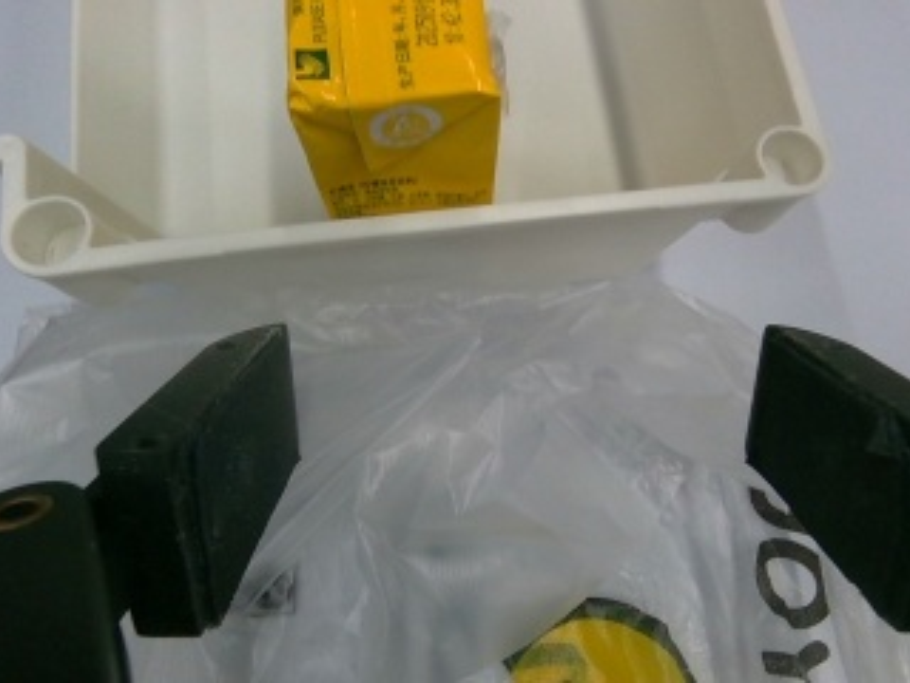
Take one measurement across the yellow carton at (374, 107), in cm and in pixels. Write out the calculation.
Real size ≈ 3.9 cm
Edge pixels: (288, 110), (499, 104)
Size in the image = sqrt((499 - 288)^2 + (110 - 104)^2) = 211 px
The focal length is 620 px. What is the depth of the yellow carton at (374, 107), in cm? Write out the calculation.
Distance = focal length * real size / size in the image = 620 * 3.9 / 211 = 11.5 cm
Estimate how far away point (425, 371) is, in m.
0.16
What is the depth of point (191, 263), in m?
0.13
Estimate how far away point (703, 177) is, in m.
0.20
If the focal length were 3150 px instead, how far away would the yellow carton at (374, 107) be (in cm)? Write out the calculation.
Distance = focal length * real size / size in the image = 3150 * 3.9 / 211 = 58.2 cm
